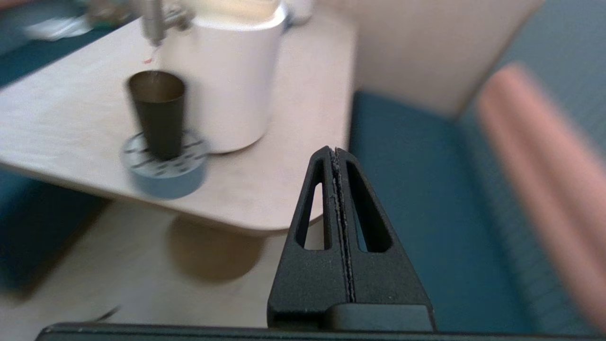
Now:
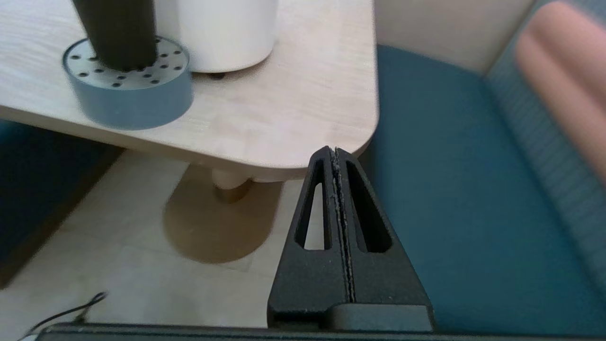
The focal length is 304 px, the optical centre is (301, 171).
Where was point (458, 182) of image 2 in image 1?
[420, 222]
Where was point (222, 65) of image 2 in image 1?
[229, 146]
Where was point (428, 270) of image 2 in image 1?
hidden
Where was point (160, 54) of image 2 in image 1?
[185, 144]
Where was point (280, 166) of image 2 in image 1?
[266, 228]
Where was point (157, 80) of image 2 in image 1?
[184, 169]
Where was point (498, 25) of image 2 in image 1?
[467, 79]
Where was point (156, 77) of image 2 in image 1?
[184, 166]
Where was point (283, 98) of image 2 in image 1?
[271, 171]
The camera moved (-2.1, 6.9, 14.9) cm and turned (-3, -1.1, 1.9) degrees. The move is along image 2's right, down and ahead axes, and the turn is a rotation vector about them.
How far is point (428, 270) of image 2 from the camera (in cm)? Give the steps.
Same point in image 1: hidden, so can't triangulate
Depth ≈ 60.9 cm
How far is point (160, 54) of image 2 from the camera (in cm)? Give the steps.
Same point in image 1: (185, 144)
Lens distortion: small
Corrected for the turn = (185, 144) rotated by (3, 1.1, -1.9) degrees = (190, 132)
Disparity in y = 132 - 54 = 78 px
Pixels from centre = 132 - 171 = -39 px
Depth = (focal length · move down - pixels from centre · move ahead) / disparity = (304 · 6.9 - (-39) · 14.9) / 78 = (2097.6 - (-581.1)) / 78 = 2678.7 / 78 = 34.3 cm
